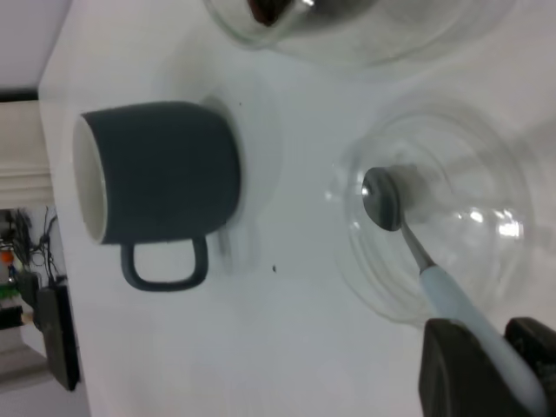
Is the spoon located at (380, 197) positioned on the right or on the left of the cup located at (157, 164), as seen in the image?
right

Is the 20 cm opening of the gripper wide enough for the cup located at (157, 164)? Answer yes or no.
yes

